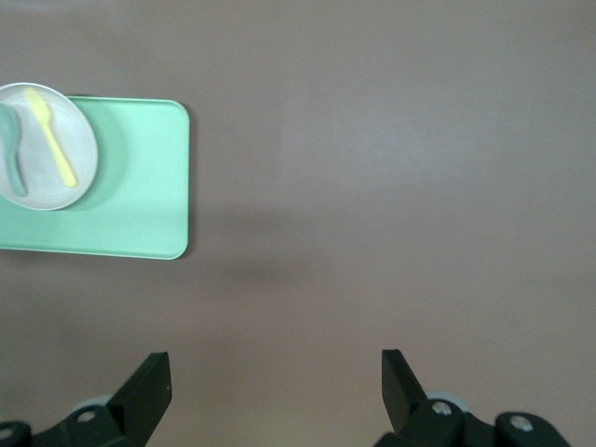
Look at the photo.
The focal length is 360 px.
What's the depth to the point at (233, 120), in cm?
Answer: 58.9
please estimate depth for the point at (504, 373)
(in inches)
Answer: 24.4
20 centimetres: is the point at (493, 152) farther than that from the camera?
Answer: Yes
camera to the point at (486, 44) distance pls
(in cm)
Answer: 54.8
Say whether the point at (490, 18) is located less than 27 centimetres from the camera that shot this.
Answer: No
